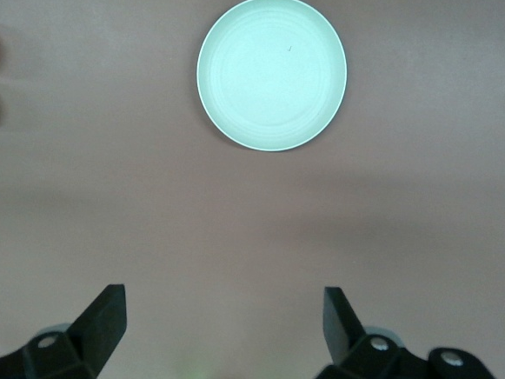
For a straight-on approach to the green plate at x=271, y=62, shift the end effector 4.8 cm right and 18.6 cm up.
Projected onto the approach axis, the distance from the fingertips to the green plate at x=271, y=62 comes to 37.8 cm.
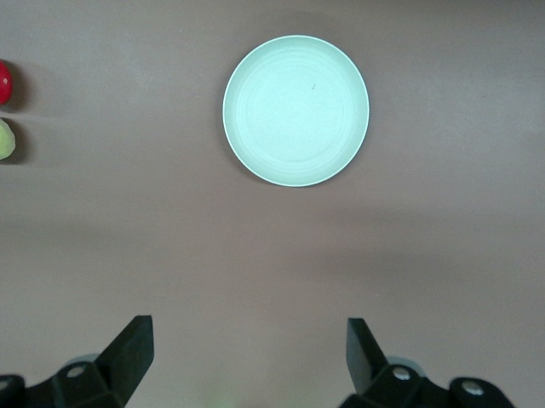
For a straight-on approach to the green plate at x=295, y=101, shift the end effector 4.8 cm right and 18.1 cm up.
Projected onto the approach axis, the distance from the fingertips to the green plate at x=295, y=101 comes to 38.0 cm.
